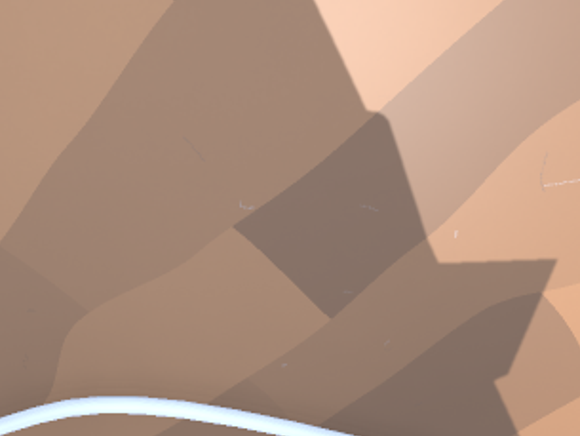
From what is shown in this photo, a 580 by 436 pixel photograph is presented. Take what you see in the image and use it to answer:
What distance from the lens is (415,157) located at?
0.378 feet

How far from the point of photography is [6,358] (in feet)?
0.413

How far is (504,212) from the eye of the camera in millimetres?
123

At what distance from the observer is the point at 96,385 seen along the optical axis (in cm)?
13.3

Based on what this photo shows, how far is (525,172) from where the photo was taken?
0.120 metres

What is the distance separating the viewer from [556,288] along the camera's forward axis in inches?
5.30

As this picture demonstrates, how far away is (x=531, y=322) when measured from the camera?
139 millimetres

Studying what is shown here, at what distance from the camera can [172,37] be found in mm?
99

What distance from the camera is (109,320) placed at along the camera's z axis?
4.89 inches
